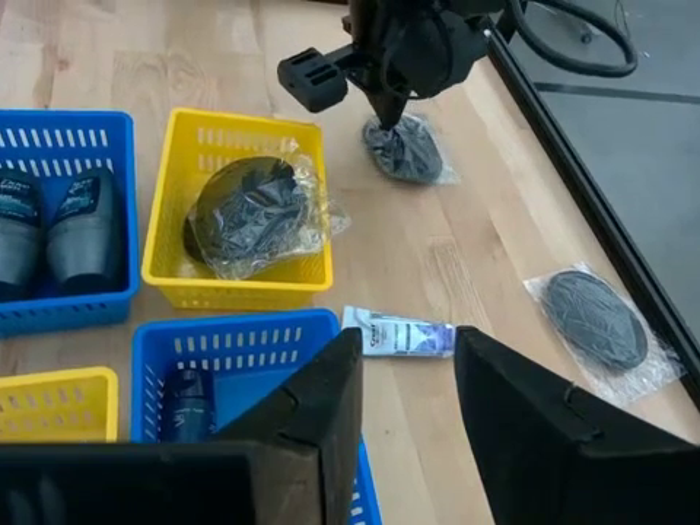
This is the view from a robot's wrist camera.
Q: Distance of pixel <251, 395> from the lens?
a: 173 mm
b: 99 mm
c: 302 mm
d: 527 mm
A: c
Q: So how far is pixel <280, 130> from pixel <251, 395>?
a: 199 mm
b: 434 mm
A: a
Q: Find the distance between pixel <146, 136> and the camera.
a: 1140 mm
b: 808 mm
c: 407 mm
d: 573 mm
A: c
